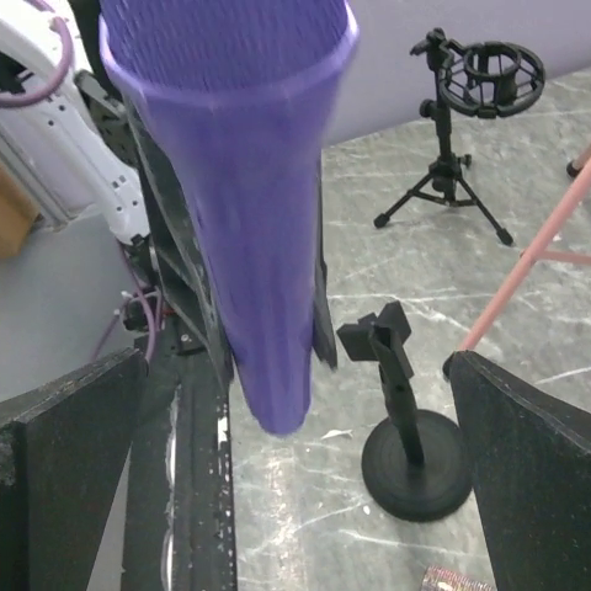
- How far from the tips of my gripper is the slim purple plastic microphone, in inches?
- approx. 3.2 inches
